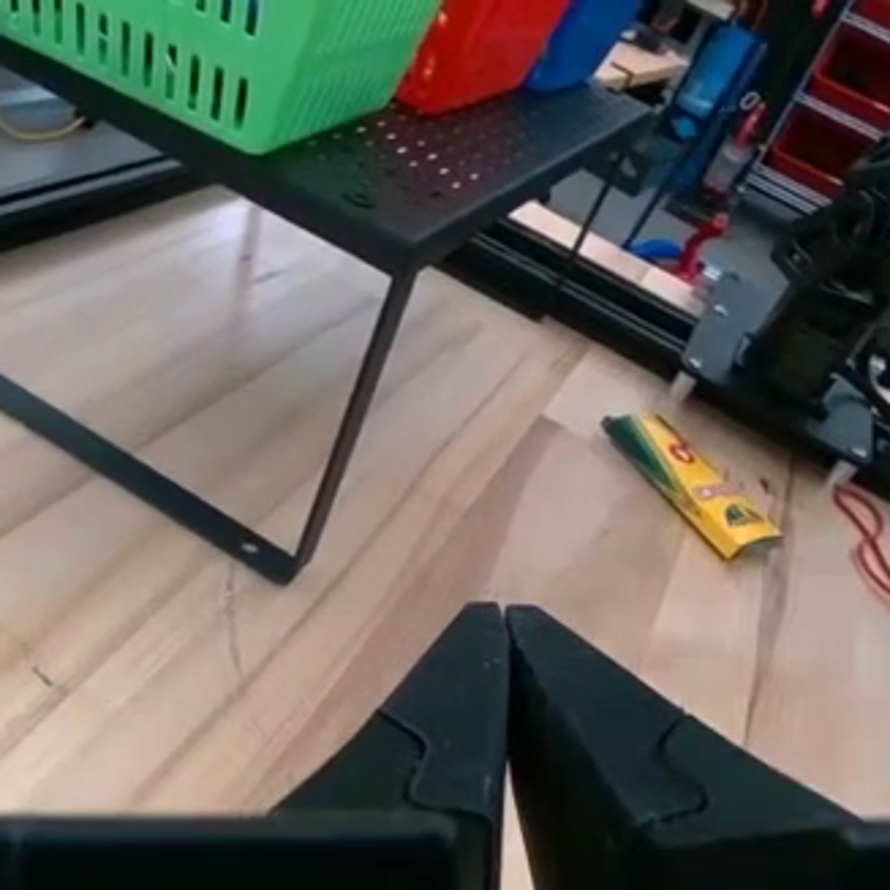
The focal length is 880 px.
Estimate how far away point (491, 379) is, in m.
0.478
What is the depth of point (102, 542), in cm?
30.1
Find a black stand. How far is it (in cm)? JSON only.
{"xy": [404, 180], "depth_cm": 26.5}
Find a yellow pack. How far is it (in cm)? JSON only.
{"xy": [719, 507], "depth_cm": 43.2}
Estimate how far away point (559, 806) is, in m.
0.076
